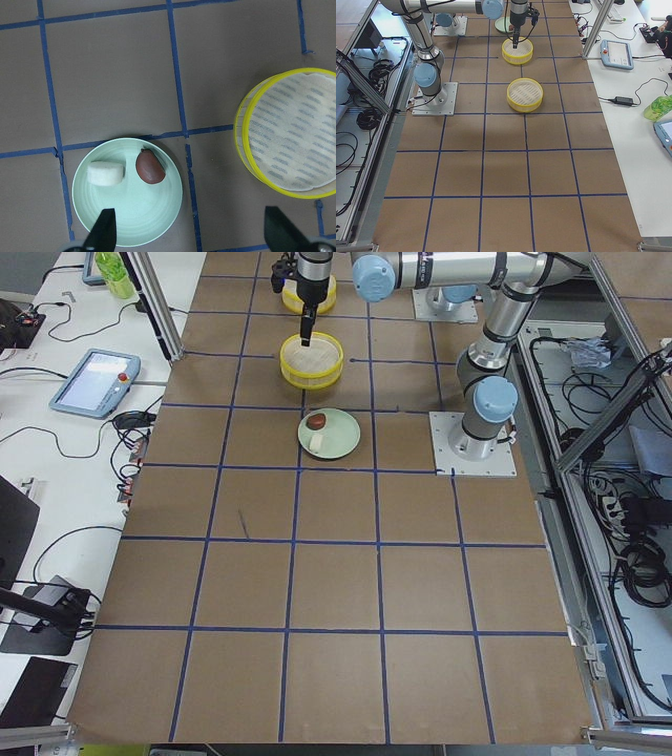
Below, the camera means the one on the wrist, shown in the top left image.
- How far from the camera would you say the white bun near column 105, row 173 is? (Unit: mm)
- About 456 millimetres.
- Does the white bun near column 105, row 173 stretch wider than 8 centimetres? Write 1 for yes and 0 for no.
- 0
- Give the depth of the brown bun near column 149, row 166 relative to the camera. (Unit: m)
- About 0.437 metres.
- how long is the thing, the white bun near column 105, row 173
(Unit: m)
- About 0.065 metres.
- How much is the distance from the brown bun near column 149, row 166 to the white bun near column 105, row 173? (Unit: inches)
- About 3.4 inches.
